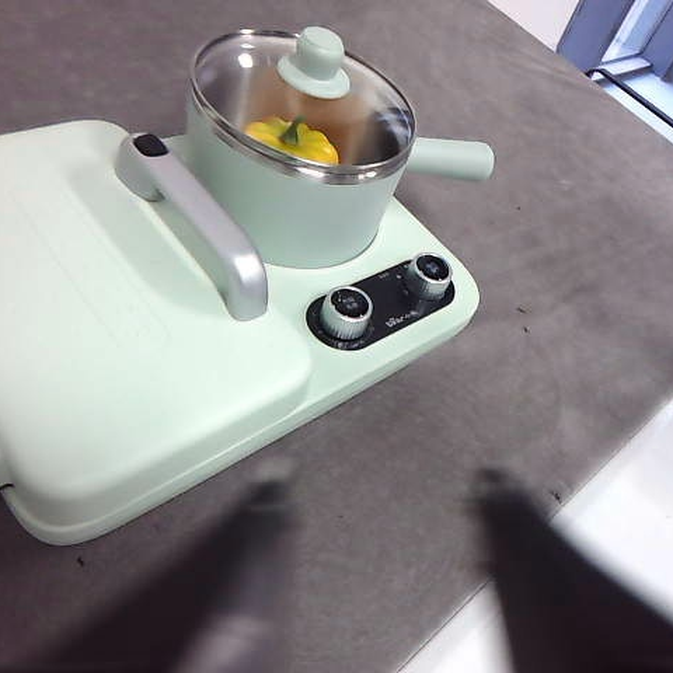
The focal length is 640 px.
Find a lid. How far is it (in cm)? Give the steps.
Position in the image: (251, 76)
Opposite edges: (193, 63), (412, 136)
Size in pixels = √((412 − 193)² + (136 − 63)²) = 231 px
Real size ≈ 15.4 cm
Distance from the camera = focal length × real size / size in pixels = 640 × 15.4 / 231 = 42.7 cm
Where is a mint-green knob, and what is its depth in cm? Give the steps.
Position in the image: (313, 70)
Opposite edges: (302, 92), (341, 39)
Size in pixels = √((341 − 302)² + (92 − 39)²) = 66 px
Real size ≈ 4.3 cm
Distance from the camera = focal length × real size / size in pixels = 640 × 4.3 / 66 = 41.7 cm
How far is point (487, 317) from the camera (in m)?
0.57
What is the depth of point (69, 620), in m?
0.33
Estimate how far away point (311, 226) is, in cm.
42.9
